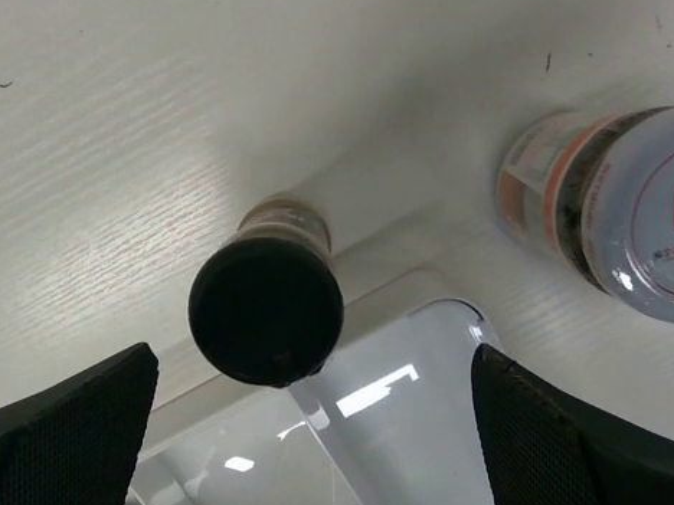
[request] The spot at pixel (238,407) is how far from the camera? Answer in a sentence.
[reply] The spot at pixel (238,407) sits 234 millimeters from the camera.
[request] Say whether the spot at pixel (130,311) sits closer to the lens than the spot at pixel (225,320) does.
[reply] No.
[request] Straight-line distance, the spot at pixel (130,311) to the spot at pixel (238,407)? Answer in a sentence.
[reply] Going straight from the spot at pixel (130,311) to the spot at pixel (238,407) covers 66 millimeters.
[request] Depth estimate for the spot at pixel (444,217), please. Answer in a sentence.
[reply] The distance between the camera and the spot at pixel (444,217) comes out to 248 millimeters.
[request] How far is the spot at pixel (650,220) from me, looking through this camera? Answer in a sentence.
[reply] Seen from the camera, the spot at pixel (650,220) lies at a depth of 155 millimeters.
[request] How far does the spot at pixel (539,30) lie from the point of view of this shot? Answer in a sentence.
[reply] In this image, the depth of the spot at pixel (539,30) is roughly 234 millimeters.
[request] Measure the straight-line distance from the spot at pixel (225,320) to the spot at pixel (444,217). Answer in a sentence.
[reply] The spot at pixel (444,217) lies at a distance from the spot at pixel (225,320) of about 131 millimeters.
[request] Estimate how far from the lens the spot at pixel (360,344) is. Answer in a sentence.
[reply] The range from the camera to the spot at pixel (360,344) is 255 millimeters.
